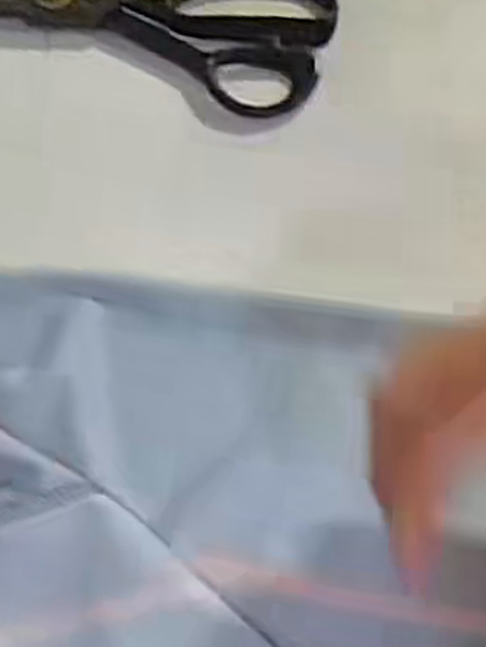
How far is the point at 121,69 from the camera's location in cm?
46.2

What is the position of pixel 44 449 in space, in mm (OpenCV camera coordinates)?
(-74, 47, 378)

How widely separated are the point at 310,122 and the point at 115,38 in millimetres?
104

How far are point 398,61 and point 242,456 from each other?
0.199 m

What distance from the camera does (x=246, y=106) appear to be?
446 mm

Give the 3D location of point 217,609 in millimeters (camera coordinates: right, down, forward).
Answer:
(-9, 99, 356)

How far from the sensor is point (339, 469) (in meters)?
0.377

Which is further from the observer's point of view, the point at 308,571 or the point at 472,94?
the point at 472,94

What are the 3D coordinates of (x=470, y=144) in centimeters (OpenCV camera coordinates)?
(10.1, -7.9, 43.3)

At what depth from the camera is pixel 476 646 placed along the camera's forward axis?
348 millimetres

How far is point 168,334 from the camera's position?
0.399m

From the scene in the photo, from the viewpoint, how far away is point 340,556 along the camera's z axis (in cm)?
36.7

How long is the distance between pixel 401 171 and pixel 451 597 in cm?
18.2

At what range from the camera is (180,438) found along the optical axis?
0.382 metres

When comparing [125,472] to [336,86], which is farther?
[336,86]

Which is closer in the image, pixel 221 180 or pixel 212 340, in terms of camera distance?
pixel 212 340

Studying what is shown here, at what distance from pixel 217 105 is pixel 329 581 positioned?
0.213 metres

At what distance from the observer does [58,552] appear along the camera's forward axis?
0.363 metres

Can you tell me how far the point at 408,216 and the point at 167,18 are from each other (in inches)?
5.85

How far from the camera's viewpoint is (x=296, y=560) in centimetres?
36.7

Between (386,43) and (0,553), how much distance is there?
278mm
